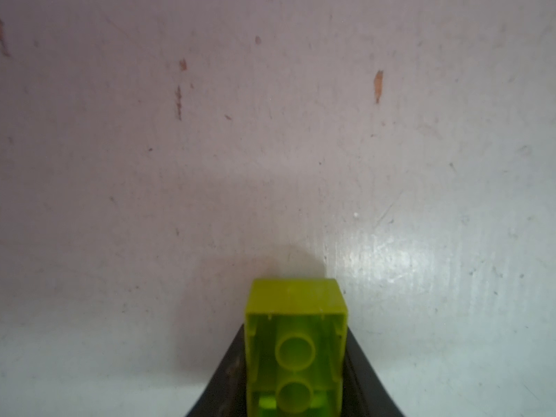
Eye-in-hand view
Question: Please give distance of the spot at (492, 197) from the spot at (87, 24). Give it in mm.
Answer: It's about 152 mm.

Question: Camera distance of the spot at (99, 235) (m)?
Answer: Around 0.092 m.

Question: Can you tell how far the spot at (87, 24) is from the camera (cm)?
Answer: It's about 7.7 cm away.

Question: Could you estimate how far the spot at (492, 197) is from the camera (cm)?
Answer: Around 8.4 cm.

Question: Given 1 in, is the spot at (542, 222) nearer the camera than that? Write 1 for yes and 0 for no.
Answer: 0

